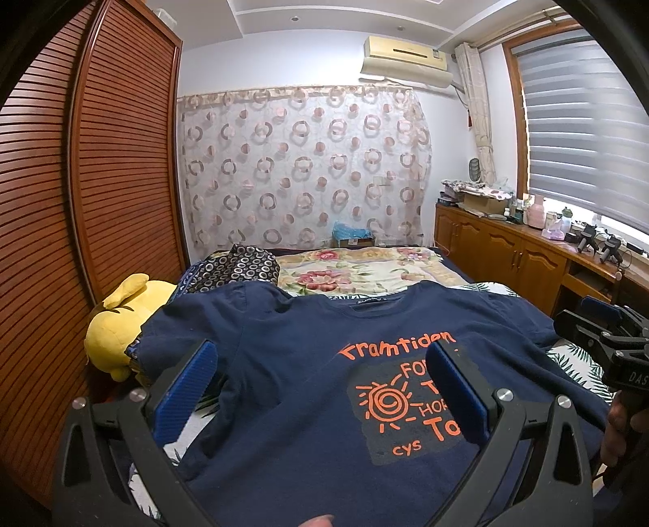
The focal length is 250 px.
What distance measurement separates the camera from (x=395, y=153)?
6.404 ft

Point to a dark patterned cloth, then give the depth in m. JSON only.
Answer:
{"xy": [243, 267], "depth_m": 0.431}

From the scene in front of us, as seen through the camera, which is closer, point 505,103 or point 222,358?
point 222,358

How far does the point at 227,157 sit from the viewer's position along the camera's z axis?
6.070 ft

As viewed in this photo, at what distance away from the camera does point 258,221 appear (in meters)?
2.076

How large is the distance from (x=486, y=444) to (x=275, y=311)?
13.95 inches

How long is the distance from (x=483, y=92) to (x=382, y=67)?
36.48 inches

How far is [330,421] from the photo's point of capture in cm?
22.3

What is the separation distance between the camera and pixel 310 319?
391 millimetres

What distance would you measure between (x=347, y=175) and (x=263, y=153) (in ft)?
2.417

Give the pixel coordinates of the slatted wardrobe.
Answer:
(102, 182)

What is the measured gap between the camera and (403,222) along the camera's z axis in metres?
2.172

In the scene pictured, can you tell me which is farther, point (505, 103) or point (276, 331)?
point (505, 103)

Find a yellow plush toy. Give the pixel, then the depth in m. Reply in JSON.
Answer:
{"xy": [121, 320], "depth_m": 0.461}

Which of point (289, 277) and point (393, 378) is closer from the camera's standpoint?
point (393, 378)

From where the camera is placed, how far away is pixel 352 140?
6.266 ft

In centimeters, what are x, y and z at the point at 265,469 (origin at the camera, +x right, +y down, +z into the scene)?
(-5.0, 17.8, 16.4)

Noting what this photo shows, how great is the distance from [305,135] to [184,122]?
3.624 feet

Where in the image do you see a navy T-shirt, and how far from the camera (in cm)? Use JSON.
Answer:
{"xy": [292, 376], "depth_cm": 27.7}

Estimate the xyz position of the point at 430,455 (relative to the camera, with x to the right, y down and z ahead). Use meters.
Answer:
(0.104, 0.178, 0.171)

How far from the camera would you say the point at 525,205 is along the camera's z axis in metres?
1.331
